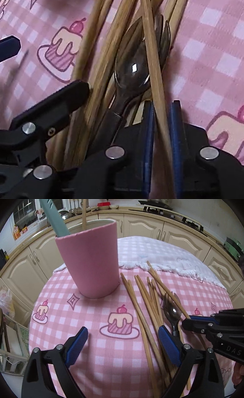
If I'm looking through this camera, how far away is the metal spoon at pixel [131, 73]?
145 millimeters
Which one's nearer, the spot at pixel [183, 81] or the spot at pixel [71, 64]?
The spot at pixel [183, 81]
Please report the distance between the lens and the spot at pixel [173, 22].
141 millimeters
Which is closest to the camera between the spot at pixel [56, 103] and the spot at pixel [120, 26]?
The spot at pixel [56, 103]
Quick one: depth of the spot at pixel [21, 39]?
216 millimeters
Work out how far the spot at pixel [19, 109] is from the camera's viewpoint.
194 millimeters
